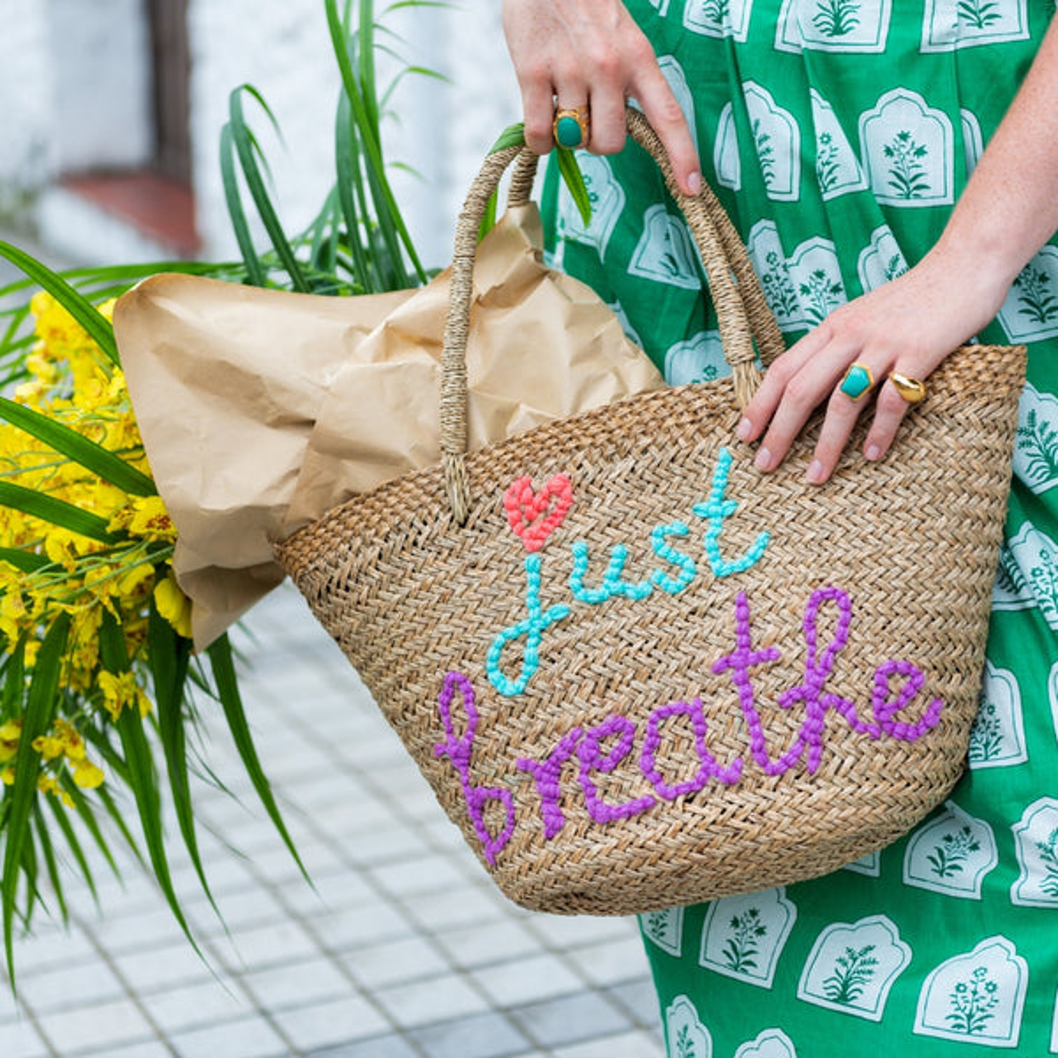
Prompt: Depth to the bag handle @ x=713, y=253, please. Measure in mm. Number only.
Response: 1611

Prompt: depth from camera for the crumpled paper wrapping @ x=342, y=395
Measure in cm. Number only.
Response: 162

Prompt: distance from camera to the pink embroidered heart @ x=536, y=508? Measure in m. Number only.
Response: 1.59

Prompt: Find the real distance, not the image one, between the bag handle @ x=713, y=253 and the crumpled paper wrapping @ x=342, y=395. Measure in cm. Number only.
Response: 24

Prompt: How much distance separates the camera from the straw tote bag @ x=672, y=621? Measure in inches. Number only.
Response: 62

